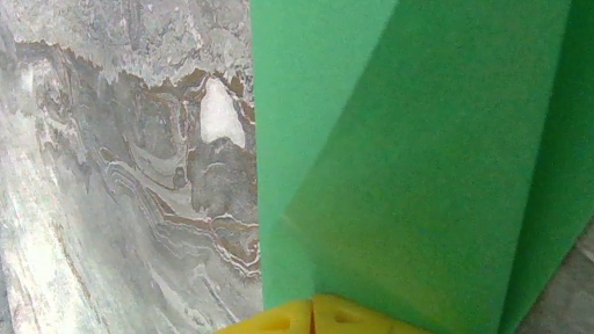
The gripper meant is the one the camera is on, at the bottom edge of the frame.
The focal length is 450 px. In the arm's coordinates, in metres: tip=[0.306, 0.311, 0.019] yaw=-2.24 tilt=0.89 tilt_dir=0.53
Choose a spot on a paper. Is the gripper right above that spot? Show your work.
Paper: at (437, 101)
Where the gripper would land: (322, 316)
Error right in the picture ≈ 0.028 m
Error up in the picture ≈ 0.045 m
Picture right, in the arm's axes = (cos(yaw), sin(yaw)) = (cos(-2.24), sin(-2.24)) = (-0.620, -0.784)
Picture up, in the arm's axes = (-sin(yaw), cos(yaw)) = (0.784, -0.620)
Move = error right · picture right + error up · picture up = 0.028 · (-0.620, -0.784) + 0.045 · (0.784, -0.620) = (0.018, -0.050) m
Target = tip + move = (0.306, 0.311) + (0.018, -0.050) = (0.324, 0.261) m
Length of the move = √(0.018² + (-0.050)²) = 0.053 m
Lined up (within 0.02 m)? 0.053 ≥ 0.02, so no
